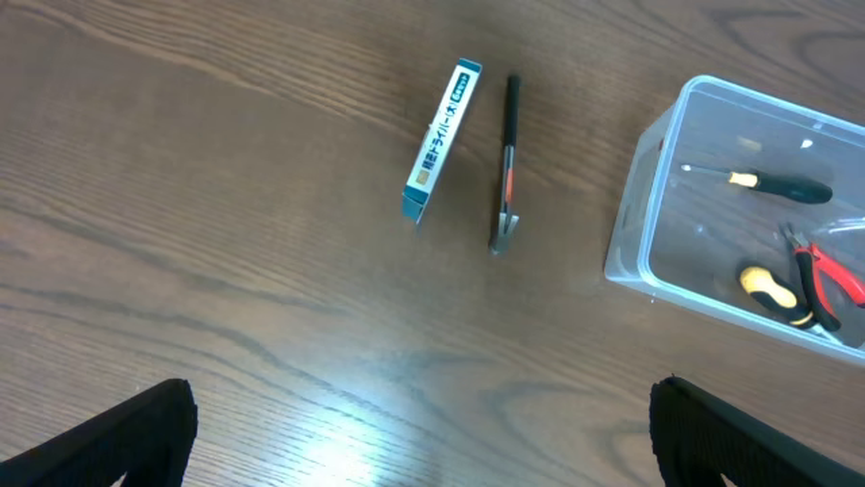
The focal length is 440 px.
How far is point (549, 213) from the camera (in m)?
0.440
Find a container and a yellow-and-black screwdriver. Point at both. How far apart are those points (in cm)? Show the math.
Container: pixel (698, 225), depth: about 44.6 cm
Yellow-and-black screwdriver: pixel (803, 190), depth: about 44.4 cm
Gap in the image plane: about 11.4 cm
Depth gap = 44.6 - 44.4 = 0.2 cm
Straight-line distance = sqrt(gap in the image plane^2 + depth gap^2) = sqrt(11.4^2 + 0.2^2) = 11.4 cm
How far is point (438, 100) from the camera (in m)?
0.452
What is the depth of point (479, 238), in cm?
43.3
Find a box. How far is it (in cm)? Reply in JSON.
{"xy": [439, 135], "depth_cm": 36.5}
